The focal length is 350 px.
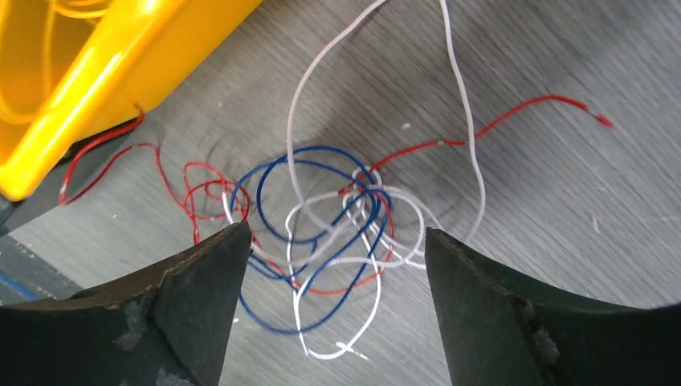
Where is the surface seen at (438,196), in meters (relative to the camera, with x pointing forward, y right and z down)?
(0.167, 0.046, 0.001)

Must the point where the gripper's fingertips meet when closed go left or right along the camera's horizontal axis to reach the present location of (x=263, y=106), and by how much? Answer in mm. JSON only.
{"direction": "left", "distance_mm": 35}

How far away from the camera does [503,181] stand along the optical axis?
0.511 ft

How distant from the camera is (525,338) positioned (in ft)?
0.23

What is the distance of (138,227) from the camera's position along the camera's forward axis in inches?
9.23

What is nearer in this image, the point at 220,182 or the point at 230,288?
the point at 230,288

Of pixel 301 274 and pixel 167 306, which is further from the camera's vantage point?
pixel 301 274

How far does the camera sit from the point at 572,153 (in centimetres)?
14.3

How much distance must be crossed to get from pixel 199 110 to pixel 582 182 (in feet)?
0.60

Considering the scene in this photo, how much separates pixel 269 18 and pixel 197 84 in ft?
0.17

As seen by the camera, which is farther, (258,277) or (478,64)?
(258,277)

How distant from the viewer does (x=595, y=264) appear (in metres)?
0.16

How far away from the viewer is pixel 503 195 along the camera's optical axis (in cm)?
15.9

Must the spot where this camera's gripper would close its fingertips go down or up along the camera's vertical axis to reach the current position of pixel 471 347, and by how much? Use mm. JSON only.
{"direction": "down", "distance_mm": 27}

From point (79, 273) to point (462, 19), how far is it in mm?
328

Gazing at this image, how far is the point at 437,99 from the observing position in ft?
0.48

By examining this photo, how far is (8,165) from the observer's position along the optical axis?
11.4 centimetres

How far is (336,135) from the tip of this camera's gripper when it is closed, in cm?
4.7

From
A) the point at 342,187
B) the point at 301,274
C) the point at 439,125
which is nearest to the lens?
the point at 439,125

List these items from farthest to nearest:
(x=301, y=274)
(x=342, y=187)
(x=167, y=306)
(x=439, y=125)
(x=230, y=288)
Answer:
(x=301, y=274) → (x=342, y=187) → (x=439, y=125) → (x=230, y=288) → (x=167, y=306)

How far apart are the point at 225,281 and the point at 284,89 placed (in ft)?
0.29

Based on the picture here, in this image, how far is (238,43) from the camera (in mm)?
155

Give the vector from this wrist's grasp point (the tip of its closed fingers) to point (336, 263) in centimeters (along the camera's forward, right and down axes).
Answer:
(5.6, 0.0, 2.4)

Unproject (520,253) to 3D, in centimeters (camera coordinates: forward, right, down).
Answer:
(17.1, 8.8, 3.0)

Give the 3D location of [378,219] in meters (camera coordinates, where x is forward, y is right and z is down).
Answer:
(0.183, 0.019, 0.014)

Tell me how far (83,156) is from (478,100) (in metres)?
0.18

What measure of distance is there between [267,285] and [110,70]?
6.75 inches
